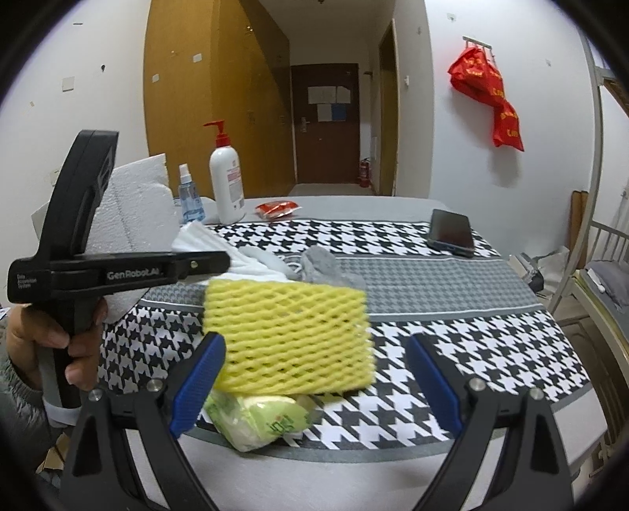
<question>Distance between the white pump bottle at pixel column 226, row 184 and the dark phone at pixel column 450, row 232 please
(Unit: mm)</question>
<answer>Straight line: 392mm.</answer>
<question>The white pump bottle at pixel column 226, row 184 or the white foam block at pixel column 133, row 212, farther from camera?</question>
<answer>The white pump bottle is the farther one.</answer>
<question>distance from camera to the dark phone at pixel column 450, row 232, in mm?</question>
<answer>Its depth is about 342mm.</answer>
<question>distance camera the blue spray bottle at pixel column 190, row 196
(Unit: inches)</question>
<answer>About 17.4in.</answer>
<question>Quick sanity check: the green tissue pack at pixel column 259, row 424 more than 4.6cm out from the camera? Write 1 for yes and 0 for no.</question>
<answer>1</answer>
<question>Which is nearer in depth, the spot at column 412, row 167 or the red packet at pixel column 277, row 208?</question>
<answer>The red packet at pixel column 277, row 208, I think.</answer>
